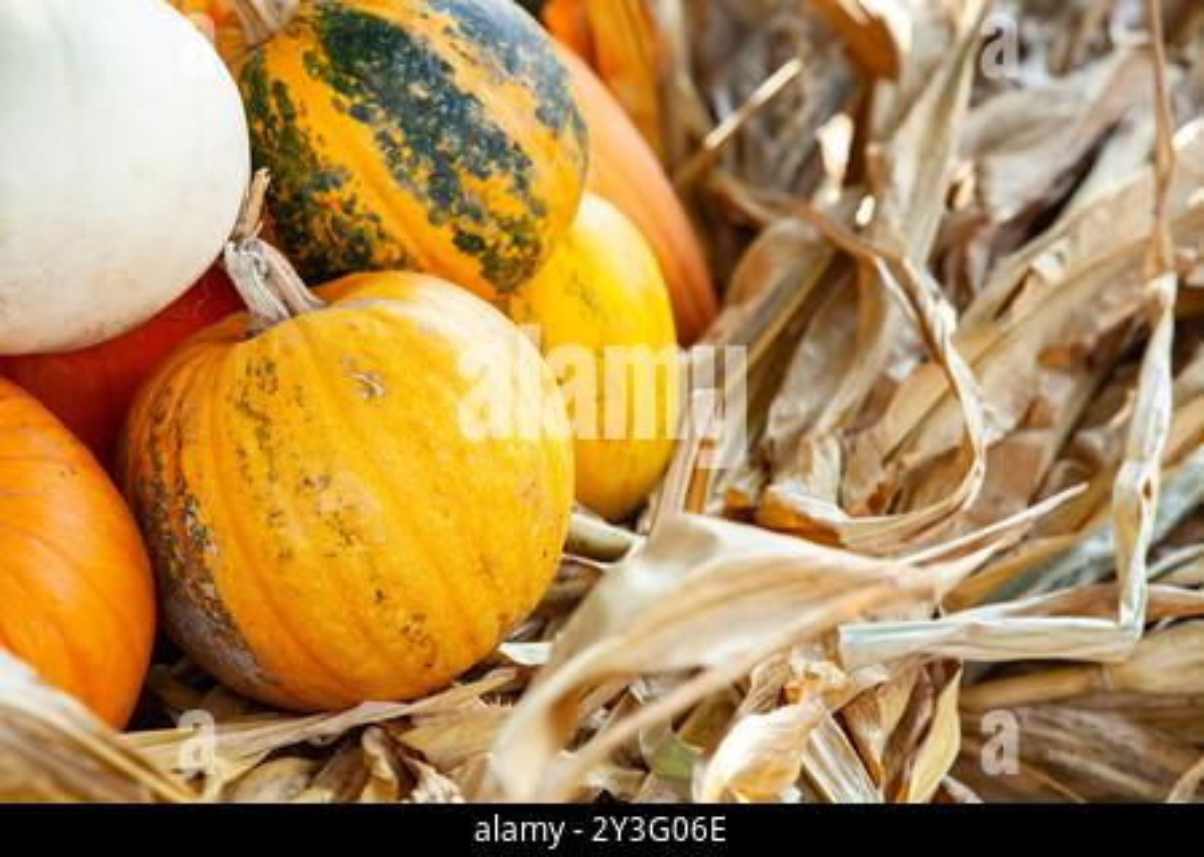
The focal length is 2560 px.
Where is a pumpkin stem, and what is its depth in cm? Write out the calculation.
Pixel: (263, 266)
Opposite edges: (255, 172), (279, 322)
Span in the image = sqrt((279 - 255)**2 + (322 - 172)**2) = 152 px
True span ~ 6.0 cm
Depth = focal length * true span / span in the image = 2560 * 6.0 / 152 = 101.1 cm
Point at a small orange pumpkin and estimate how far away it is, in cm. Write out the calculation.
Pixel: (643, 199)
Opposite edges: (565, 49), (710, 325)
Span in the image = sqrt((710 - 565)**2 + (325 - 49)**2) = 312 px
True span ~ 16.2 cm
Depth = focal length * true span / span in the image = 2560 * 16.2 / 312 = 132.9 cm
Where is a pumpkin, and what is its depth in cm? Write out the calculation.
Pixel: (346, 486)
Opposite edges: (180, 641), (517, 336)
Span in the image = sqrt((517 - 180)**2 + (641 - 336)**2) = 455 px
True span ~ 17.8 cm
Depth = focal length * true span / span in the image = 2560 * 17.8 / 455 = 100.1 cm
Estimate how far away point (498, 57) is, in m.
1.090
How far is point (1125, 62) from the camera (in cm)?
147.5
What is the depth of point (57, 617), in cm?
97.6
